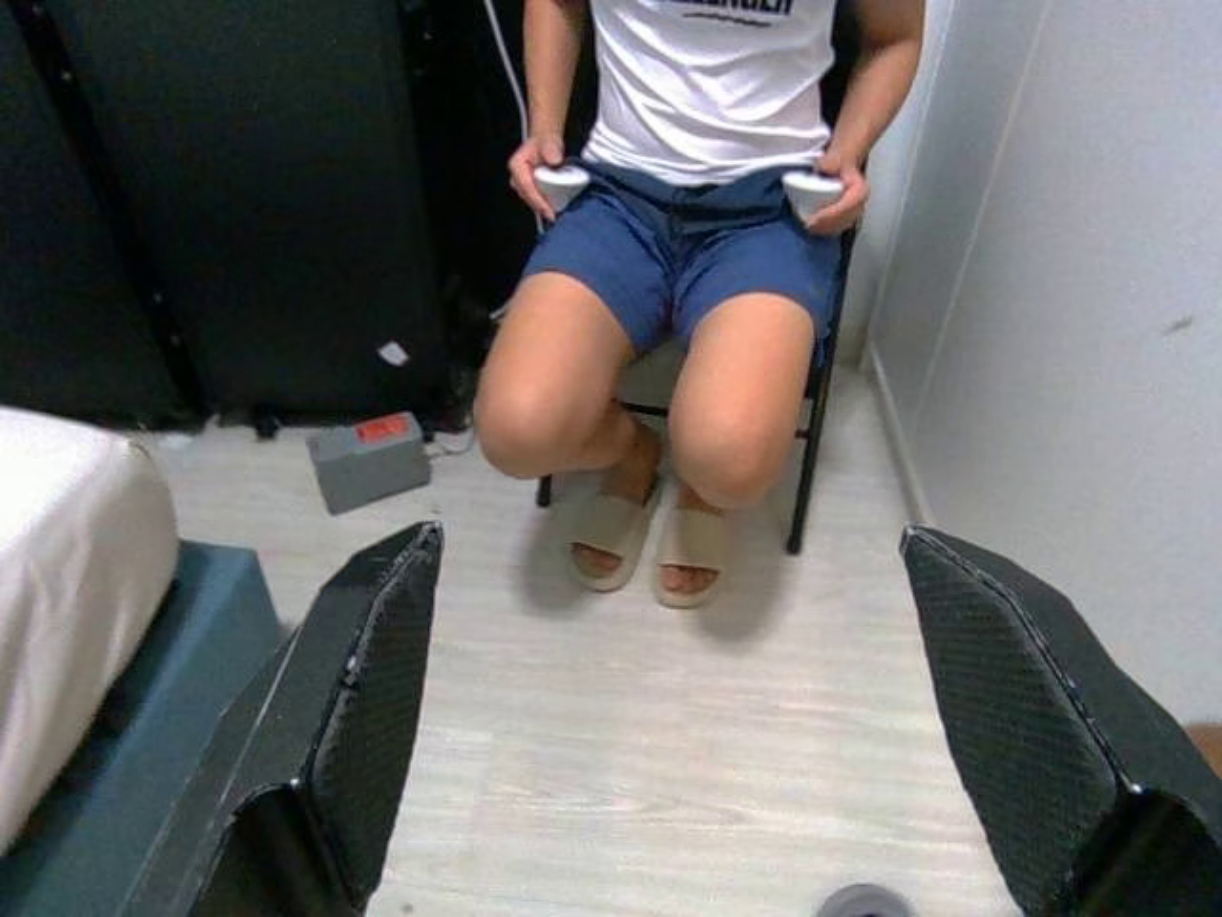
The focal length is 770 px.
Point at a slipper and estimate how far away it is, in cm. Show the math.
Position in the image: (694, 535)
Opposite edges: (657, 553), (725, 566)
Apparent size = sqrt((725 - 657)**2 + (566 - 553)**2) = 69 px
Physical size ~ 9.9 cm
Depth = focal length * physical size / apparent size = 770 * 9.9 / 69 = 110.5 cm
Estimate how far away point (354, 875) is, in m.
0.076
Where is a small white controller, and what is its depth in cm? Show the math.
Position in the image: (808, 190)
Opposite edges: (789, 201), (827, 175)
Apparent size = sqrt((827 - 789)**2 + (201 - 175)**2) = 46 px
Physical size ~ 5.1 cm
Depth = focal length * physical size / apparent size = 770 * 5.1 / 46 = 85.4 cm
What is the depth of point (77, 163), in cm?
107.4
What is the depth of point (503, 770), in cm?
92.7
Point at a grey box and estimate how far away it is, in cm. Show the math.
Position in the image: (371, 459)
Opposite edges: (318, 476), (423, 441)
Apparent size = sqrt((423 - 318)**2 + (476 - 441)**2) = 111 px
Physical size ~ 17.0 cm
Depth = focal length * physical size / apparent size = 770 * 17.0 / 111 = 117.9 cm
